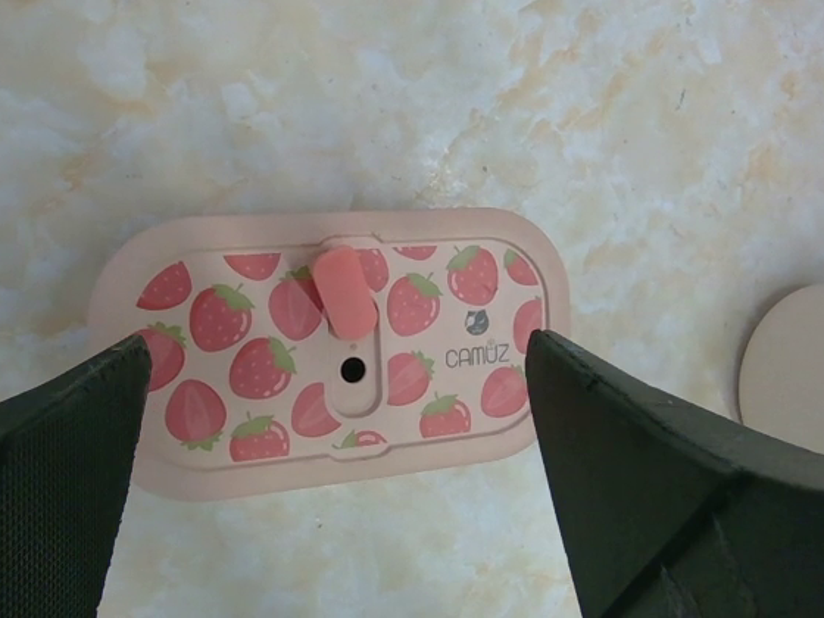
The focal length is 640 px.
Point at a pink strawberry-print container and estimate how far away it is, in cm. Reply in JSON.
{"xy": [290, 408], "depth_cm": 23.4}
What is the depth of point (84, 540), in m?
0.109
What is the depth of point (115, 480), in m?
0.123
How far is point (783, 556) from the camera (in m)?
0.064
